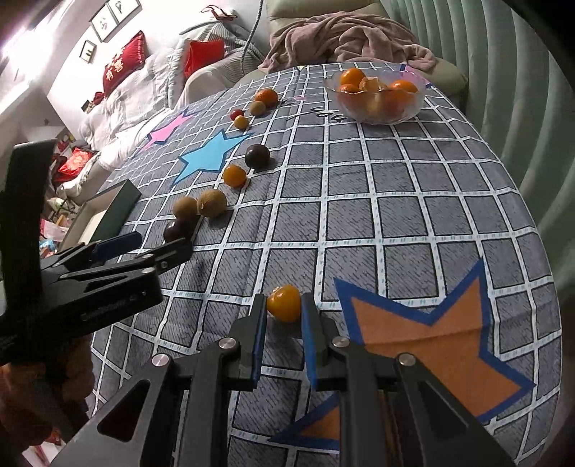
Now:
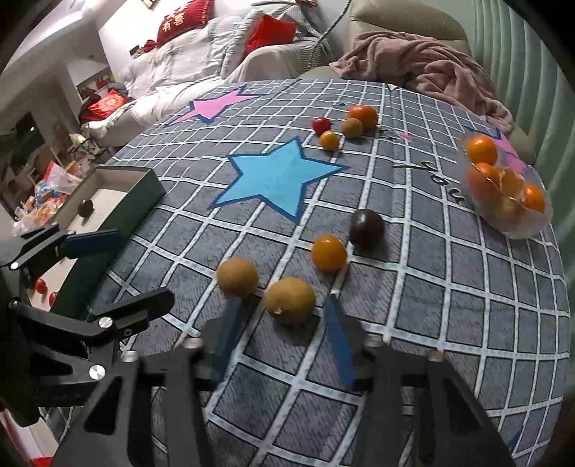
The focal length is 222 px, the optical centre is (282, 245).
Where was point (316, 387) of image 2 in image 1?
[233, 245]
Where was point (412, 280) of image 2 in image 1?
[292, 171]
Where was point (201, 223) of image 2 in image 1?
[166, 197]
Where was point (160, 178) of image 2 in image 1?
[136, 186]
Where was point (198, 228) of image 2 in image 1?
[164, 200]
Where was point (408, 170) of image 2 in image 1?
[297, 117]
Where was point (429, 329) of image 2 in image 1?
[310, 192]
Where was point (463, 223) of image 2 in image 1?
[343, 130]
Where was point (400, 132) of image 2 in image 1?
[298, 97]
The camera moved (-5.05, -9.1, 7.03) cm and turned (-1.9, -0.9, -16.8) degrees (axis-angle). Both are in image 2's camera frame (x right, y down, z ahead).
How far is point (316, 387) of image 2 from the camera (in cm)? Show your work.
In image 1: (233, 245)
Lens distortion: too large to triangulate
Estimated depth ~ 9.9 cm
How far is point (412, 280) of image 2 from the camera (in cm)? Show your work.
In image 1: (292, 171)
Lens distortion: too large to triangulate
Estimated depth ~ 12.4 cm
